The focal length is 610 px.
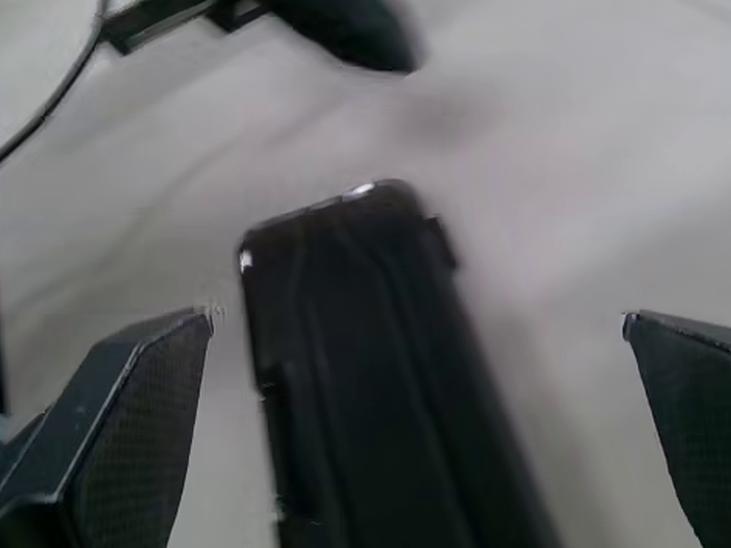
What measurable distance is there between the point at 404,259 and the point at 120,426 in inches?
6.39

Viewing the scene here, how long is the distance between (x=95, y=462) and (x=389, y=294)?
15.8cm

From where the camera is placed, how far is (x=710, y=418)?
8.0cm

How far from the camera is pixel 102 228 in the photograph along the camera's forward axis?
0.295m

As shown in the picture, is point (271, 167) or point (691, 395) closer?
point (691, 395)

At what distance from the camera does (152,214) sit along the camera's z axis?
29.2cm

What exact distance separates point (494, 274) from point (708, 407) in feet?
0.463

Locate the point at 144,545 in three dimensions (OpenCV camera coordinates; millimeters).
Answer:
(-26, 32, 70)

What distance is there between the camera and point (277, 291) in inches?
8.81

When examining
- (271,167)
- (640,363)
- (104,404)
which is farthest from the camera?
(271,167)

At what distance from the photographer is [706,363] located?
0.266ft

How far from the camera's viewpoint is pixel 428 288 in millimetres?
211

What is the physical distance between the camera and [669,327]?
0.298ft

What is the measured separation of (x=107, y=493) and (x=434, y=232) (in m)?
0.184

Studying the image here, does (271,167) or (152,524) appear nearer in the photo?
(152,524)

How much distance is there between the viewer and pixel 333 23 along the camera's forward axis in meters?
0.210

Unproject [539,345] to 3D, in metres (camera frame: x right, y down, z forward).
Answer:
(0.056, 0.023, 0.200)

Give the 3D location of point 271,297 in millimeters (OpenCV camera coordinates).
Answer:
(-35, 9, 223)

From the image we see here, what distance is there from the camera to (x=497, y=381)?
197 mm

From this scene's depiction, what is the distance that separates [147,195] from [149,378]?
0.811 feet

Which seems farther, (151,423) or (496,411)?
(496,411)

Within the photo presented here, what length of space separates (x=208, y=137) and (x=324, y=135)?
0.216ft

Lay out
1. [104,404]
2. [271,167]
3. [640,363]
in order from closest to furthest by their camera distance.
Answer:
[104,404] < [640,363] < [271,167]
